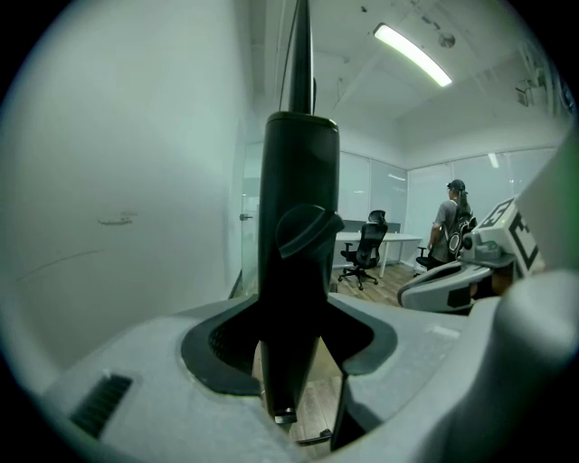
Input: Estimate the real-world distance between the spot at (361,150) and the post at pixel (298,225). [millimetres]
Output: 3283
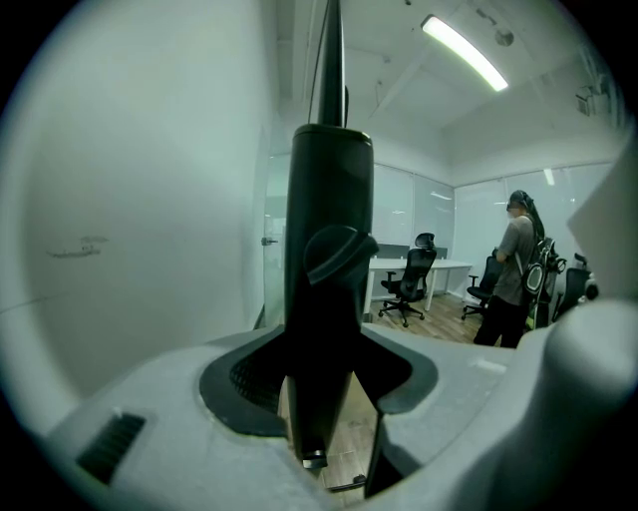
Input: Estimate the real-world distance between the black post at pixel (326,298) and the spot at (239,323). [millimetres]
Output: 1378
